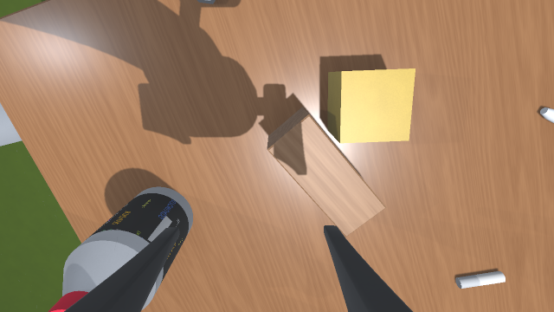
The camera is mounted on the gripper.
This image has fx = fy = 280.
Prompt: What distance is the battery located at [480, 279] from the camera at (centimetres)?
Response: 29 centimetres

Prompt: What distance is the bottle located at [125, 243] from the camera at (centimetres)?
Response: 18 centimetres

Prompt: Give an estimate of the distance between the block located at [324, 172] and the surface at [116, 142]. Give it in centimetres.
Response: 18 centimetres

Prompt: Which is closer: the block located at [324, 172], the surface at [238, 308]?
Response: The block located at [324, 172]

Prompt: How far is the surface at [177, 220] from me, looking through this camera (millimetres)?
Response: 238 millimetres

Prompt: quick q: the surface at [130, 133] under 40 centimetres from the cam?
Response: Yes

